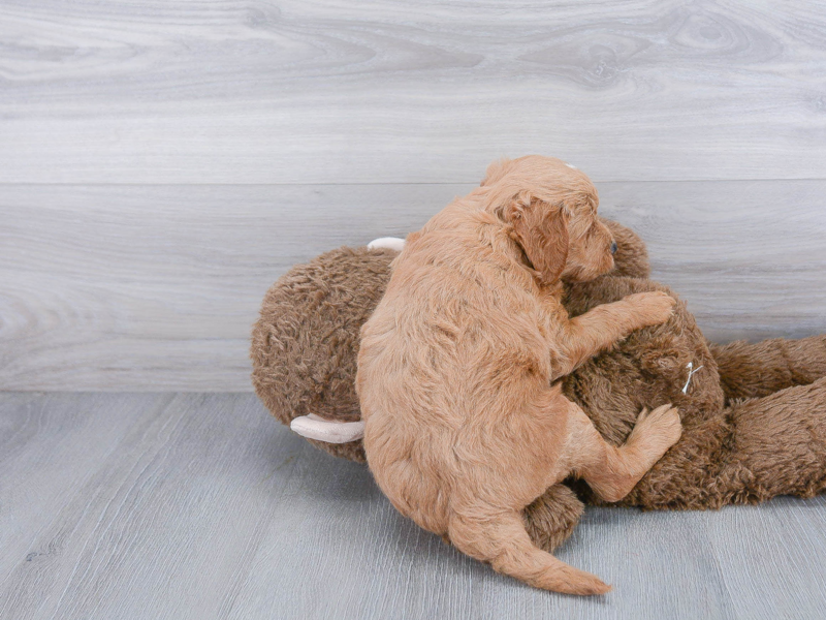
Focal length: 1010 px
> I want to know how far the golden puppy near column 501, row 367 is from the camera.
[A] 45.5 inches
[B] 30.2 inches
[B] 30.2 inches
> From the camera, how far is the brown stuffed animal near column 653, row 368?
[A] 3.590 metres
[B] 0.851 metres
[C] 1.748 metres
[B] 0.851 metres
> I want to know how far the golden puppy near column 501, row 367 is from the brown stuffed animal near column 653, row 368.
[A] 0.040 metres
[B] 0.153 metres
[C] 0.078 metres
[B] 0.153 metres
